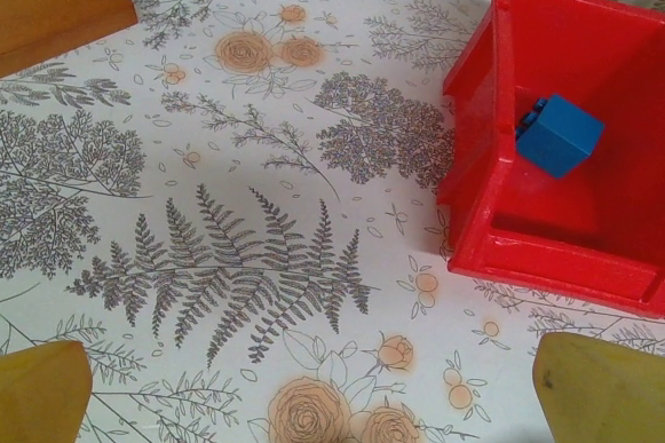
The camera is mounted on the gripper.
If a right-to-left scan line sweeps across the photo, does it pass the gripper before or after the small blue plastic building brick at 556,135?
a: after b: before
a
Suppose a robot must pull the red tray at 579,235, not push it, so it lines up with the image centre. Which side of the red tray at 579,235 should the gripper hold, left or right?
a: right b: left
b
